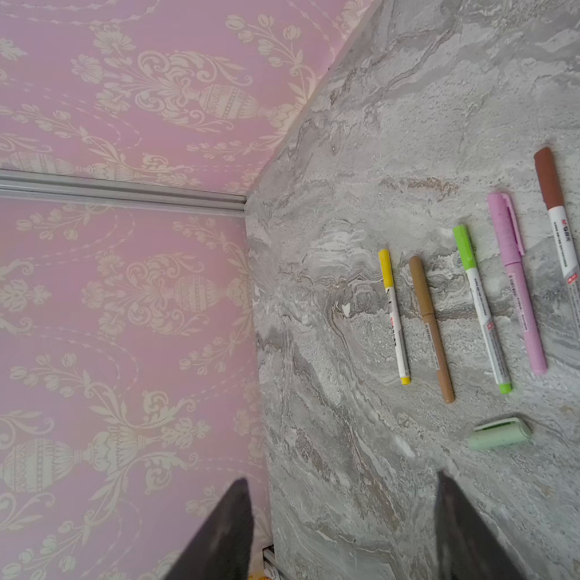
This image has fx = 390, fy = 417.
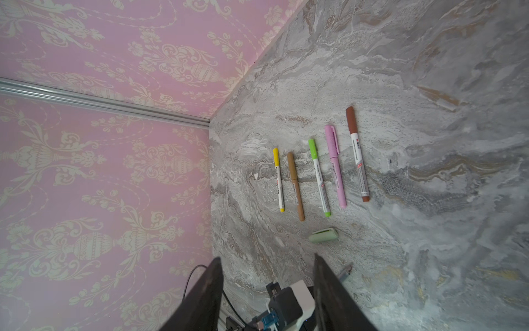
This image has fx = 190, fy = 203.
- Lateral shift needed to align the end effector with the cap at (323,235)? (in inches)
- Roughly 4.1 inches to the right.
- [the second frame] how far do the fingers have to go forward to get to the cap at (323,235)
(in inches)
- Roughly 6.9 inches.
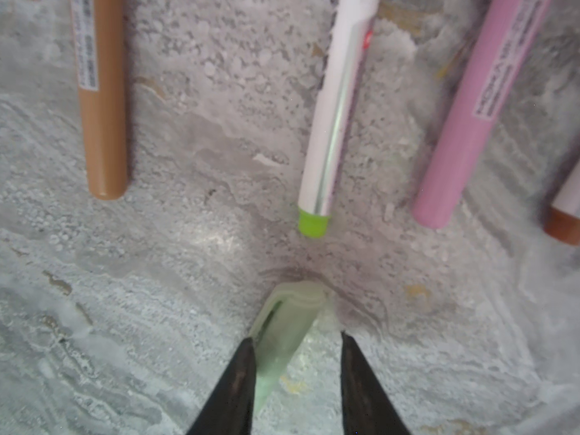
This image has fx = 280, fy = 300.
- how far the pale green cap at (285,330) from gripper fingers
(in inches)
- Roughly 0.3 inches.
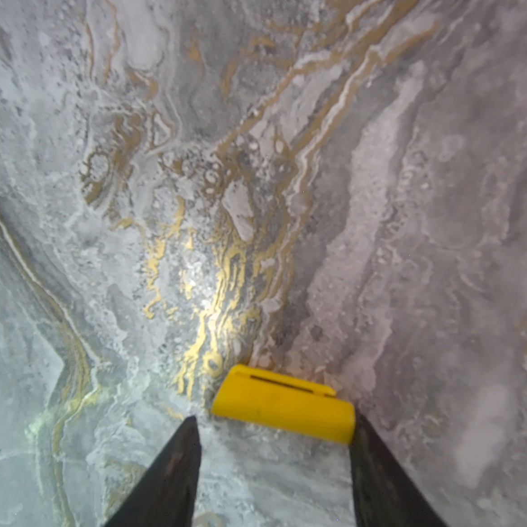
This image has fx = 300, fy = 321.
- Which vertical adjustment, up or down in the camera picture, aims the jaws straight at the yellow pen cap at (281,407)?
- The answer is up.
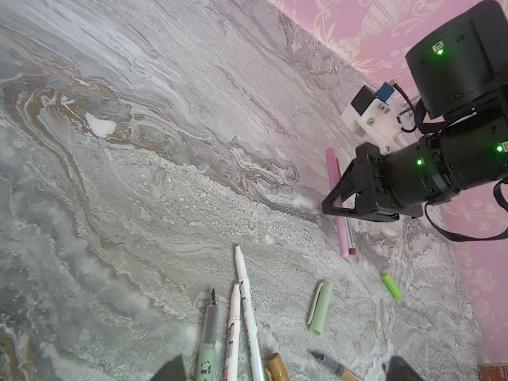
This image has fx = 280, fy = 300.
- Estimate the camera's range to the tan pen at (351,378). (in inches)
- It's 11.8 inches away.
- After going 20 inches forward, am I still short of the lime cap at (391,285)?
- No
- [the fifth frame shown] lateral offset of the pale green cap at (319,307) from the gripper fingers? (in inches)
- It's 1.5 inches to the right.
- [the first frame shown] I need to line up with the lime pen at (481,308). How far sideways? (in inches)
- Roughly 4.8 inches to the right for the lime pen at (481,308).
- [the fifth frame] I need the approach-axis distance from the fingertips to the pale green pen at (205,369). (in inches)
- Around 2.9 inches forward.
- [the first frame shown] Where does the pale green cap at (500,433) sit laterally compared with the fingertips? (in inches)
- About 5.2 inches to the right.
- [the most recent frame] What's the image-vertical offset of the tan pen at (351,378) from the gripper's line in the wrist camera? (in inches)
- 7.7 inches down.
